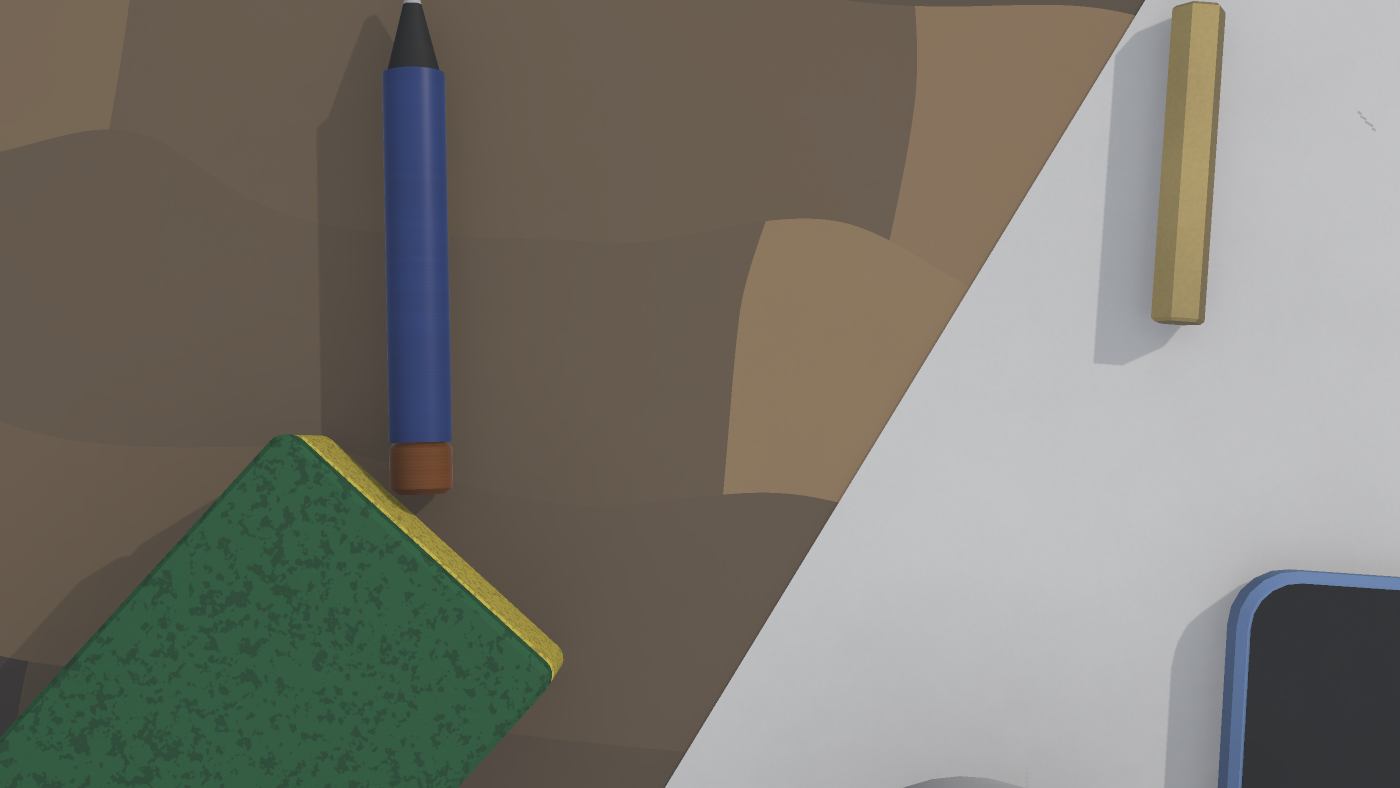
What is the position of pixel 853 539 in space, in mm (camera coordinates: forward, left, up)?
(287, -28, -26)

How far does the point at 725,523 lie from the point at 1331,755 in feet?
0.37

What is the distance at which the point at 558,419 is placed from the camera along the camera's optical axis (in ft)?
0.95

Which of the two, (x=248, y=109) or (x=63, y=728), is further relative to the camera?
(x=248, y=109)

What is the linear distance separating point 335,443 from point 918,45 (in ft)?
0.42

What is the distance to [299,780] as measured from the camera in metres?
0.26

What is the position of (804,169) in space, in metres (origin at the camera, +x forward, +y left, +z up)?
(0.290, -0.019, 0.041)

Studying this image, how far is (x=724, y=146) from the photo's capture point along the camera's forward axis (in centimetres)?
29.0

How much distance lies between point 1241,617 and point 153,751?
187mm

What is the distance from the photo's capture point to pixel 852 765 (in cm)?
28.6

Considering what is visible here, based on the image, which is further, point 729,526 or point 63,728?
point 729,526

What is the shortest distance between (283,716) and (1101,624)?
14.4cm

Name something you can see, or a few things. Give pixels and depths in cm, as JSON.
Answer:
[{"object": "marker", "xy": [417, 262], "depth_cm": 27.8}]

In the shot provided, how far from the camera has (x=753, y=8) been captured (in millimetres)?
291

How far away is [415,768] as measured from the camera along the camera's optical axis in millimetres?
259

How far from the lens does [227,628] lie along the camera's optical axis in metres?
0.26

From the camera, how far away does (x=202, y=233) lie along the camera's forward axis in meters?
0.29
